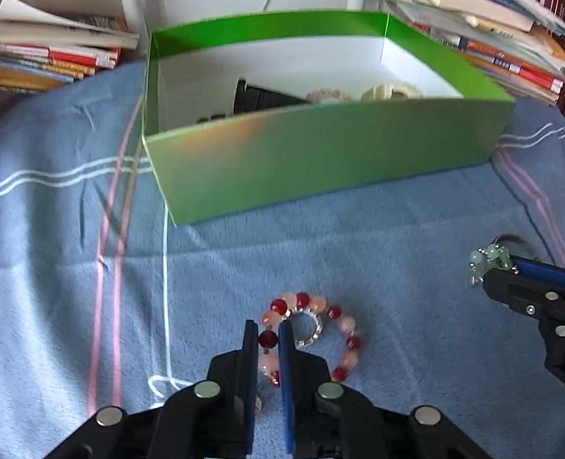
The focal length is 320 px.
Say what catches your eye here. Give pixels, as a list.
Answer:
- red-and-pink bead bracelet (347, 323)

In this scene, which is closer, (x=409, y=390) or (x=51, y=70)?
(x=409, y=390)

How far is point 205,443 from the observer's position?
0.199 ft

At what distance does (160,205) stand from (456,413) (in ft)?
0.748

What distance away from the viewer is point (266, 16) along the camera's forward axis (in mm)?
273

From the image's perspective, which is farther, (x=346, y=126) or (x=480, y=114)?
(x=480, y=114)

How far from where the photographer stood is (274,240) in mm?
193

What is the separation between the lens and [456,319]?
162 mm

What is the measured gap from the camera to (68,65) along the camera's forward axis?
31.3cm

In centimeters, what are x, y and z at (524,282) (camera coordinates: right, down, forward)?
(12.4, 2.4, 12.4)

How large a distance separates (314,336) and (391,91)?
8.62 inches

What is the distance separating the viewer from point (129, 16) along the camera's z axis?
351 millimetres

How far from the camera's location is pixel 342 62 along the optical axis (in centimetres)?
34.1

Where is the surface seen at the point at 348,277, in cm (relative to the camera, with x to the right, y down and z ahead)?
(3.8, 2.7, 17.9)

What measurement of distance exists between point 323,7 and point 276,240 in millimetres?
500

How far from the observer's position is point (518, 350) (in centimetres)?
14.7

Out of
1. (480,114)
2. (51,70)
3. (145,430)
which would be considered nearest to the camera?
(145,430)

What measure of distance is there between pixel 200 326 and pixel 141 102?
25.1 cm
